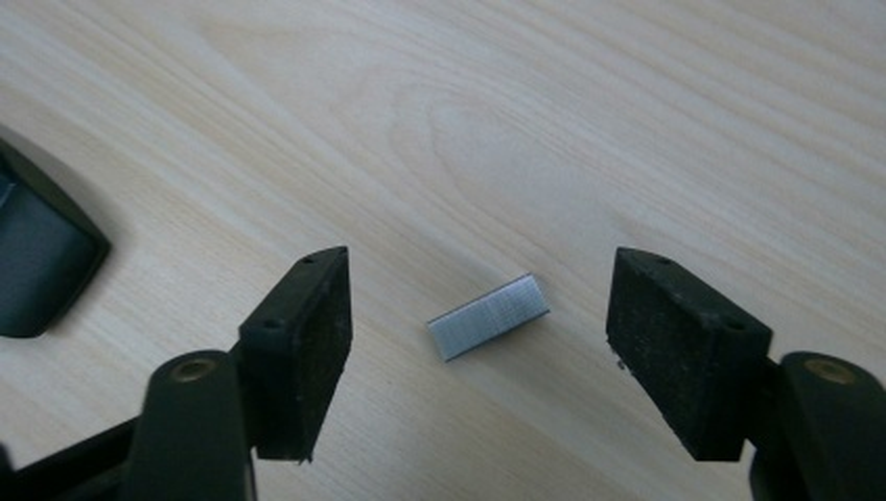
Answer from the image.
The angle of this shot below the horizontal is 82 deg.
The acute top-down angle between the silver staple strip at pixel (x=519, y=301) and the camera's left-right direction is 26 deg.
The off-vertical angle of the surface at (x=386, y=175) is 90 deg.
